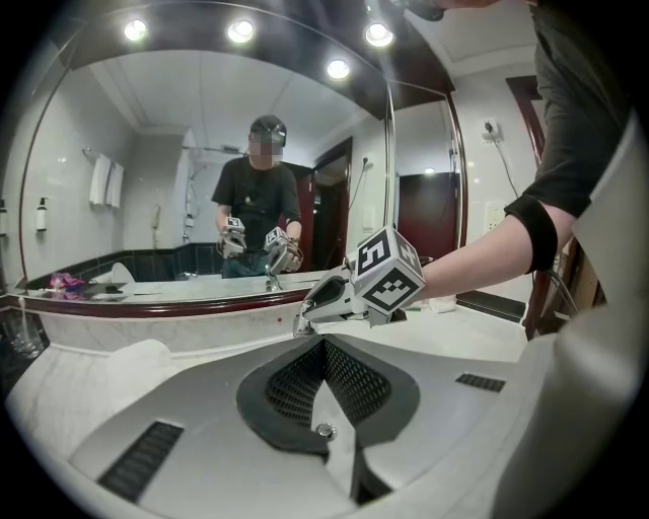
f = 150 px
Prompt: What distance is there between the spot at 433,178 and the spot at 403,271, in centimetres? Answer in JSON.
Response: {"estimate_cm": 203.4}

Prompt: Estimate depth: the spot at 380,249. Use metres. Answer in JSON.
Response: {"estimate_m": 0.171}

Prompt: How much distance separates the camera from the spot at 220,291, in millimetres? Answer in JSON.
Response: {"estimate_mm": 630}

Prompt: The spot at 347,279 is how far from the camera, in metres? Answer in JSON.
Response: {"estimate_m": 0.240}

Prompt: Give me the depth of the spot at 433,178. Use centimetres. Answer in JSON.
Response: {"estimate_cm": 145.4}

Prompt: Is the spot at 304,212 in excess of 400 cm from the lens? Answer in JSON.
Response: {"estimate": false}

